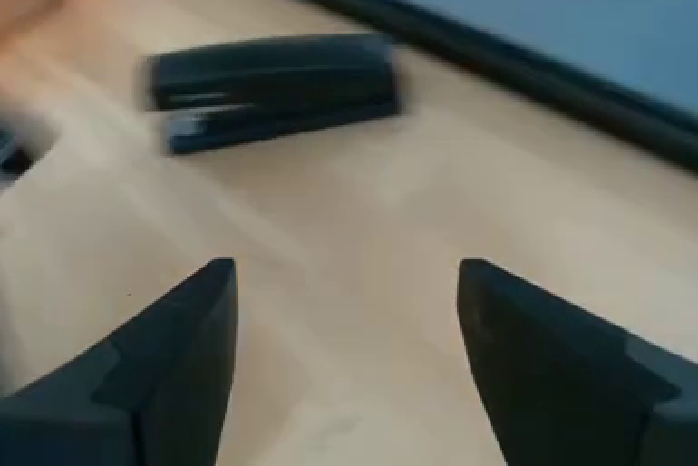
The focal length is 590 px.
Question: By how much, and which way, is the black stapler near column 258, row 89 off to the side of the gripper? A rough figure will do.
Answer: Left: 4 centimeters.

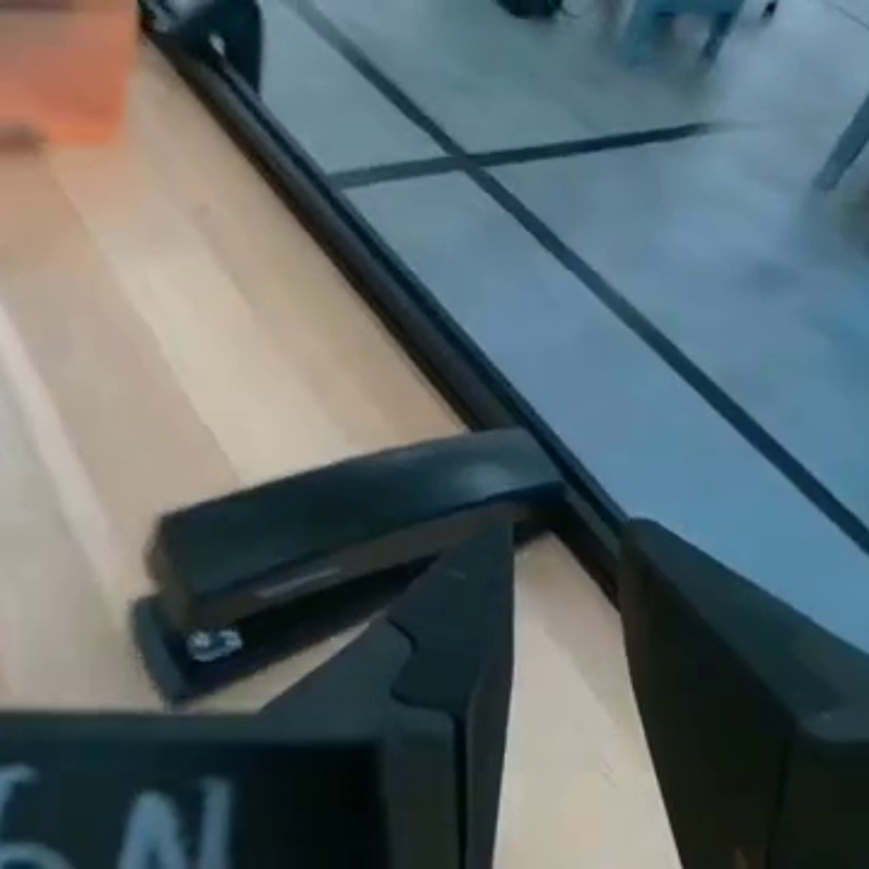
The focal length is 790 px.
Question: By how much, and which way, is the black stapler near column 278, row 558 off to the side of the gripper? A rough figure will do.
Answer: Left: 7 centimeters.

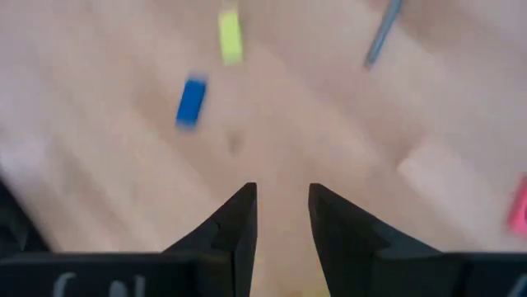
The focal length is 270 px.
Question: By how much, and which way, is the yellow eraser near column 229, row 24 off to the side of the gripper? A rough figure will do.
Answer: Left: 4 centimeters.

